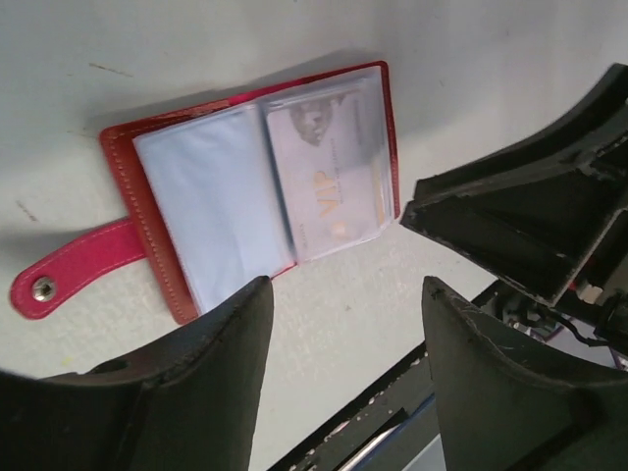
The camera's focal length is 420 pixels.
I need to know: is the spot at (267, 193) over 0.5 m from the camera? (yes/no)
no
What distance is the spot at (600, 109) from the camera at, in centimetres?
18.9
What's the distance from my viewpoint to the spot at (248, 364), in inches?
4.5
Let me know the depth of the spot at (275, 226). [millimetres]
234
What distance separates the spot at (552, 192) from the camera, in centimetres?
17.5
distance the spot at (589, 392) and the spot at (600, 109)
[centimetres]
19.8
